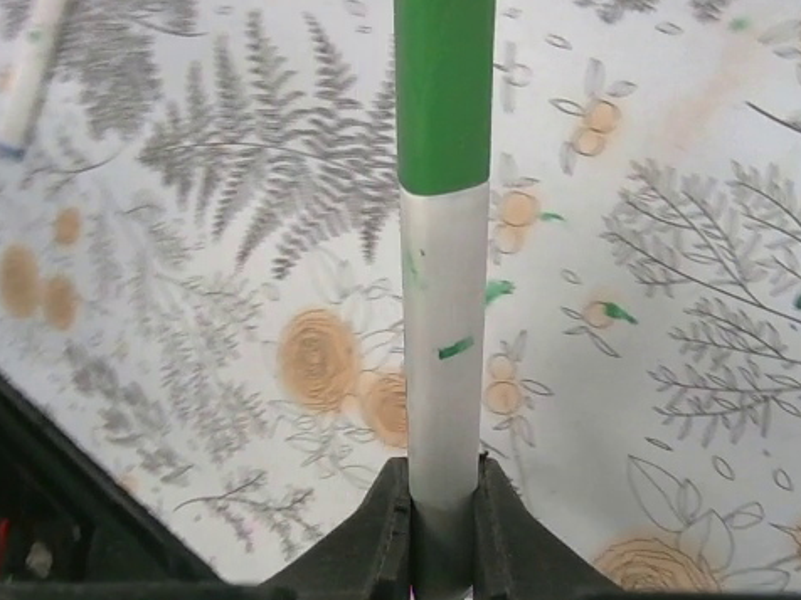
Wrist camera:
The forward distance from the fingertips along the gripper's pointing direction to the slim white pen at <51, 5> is 27 centimeters.
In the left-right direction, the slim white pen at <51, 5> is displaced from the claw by 20 centimeters left.
